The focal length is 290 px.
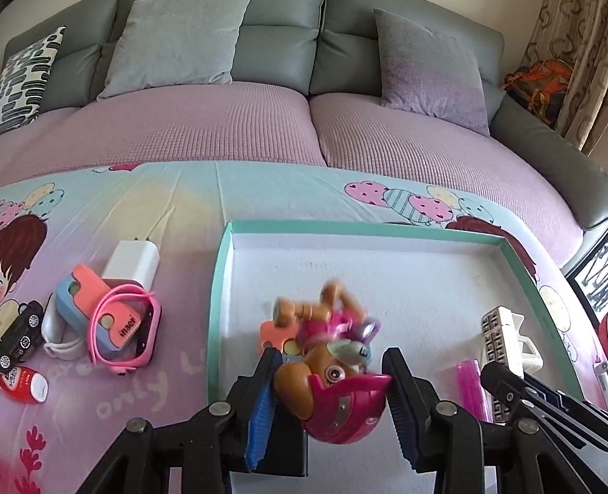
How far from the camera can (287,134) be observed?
47.2 cm

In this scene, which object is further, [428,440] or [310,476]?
[310,476]

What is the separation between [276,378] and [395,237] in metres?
0.193

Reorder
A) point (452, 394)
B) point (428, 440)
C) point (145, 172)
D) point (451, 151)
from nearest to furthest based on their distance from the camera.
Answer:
point (428, 440), point (452, 394), point (145, 172), point (451, 151)

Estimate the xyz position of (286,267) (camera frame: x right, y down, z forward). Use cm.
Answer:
(-1.4, 1.7, 23.5)

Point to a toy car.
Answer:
[18, 342]

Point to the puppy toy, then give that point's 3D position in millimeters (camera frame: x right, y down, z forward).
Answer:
(331,381), at (9, 46, 91)

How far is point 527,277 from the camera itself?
9.08 inches

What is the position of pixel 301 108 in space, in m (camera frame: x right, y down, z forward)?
(-0.013, -0.345, 0.653)

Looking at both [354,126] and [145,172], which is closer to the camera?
[145,172]

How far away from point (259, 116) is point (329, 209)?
31.9 centimetres

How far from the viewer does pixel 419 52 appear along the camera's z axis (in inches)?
26.23

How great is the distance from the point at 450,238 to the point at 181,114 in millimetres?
509

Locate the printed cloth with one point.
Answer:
(183, 196)

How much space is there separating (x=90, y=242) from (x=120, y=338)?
133 mm

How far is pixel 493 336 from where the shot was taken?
159mm

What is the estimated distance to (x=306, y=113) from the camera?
642 mm

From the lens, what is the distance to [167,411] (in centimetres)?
14.4

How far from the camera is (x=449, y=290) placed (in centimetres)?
23.8

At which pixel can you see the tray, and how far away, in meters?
(220, 289), 0.189 meters

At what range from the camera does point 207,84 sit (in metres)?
0.641
